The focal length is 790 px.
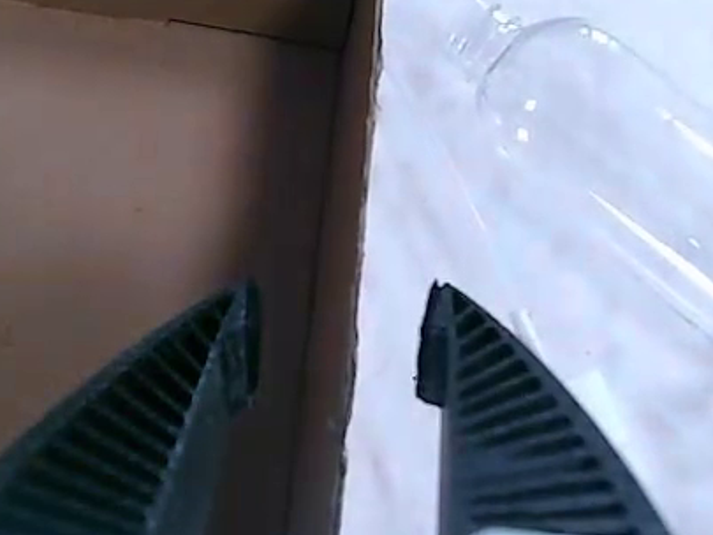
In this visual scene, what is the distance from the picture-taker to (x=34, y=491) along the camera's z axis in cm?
9.0

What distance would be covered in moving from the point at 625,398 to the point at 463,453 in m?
0.11

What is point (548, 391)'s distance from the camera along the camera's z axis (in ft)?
0.36

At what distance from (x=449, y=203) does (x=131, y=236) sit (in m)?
0.08

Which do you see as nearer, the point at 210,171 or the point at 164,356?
the point at 164,356

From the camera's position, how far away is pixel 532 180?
0.22m

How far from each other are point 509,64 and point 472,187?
0.04 m

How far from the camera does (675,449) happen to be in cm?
19.6

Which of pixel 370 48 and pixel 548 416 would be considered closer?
pixel 548 416

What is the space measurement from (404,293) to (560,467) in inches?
4.23

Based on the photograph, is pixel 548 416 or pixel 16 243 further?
pixel 16 243

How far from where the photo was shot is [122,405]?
10.6 centimetres

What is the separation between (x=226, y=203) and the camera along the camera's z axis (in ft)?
0.67

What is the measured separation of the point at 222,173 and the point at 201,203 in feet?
0.03

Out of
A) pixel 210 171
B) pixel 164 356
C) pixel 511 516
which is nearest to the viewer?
pixel 511 516

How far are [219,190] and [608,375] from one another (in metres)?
0.11

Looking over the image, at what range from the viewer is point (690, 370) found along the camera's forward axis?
0.670 ft

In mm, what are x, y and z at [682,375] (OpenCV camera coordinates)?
(80, 27, 203)

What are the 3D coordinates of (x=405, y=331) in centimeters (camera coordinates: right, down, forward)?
(1.2, 1.6, 19.9)

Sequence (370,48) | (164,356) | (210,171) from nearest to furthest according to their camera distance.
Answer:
(164,356) < (370,48) < (210,171)

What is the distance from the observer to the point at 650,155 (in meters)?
0.23

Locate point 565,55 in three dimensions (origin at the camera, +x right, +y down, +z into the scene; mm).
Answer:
(62, -63, 238)

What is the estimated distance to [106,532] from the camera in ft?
0.29
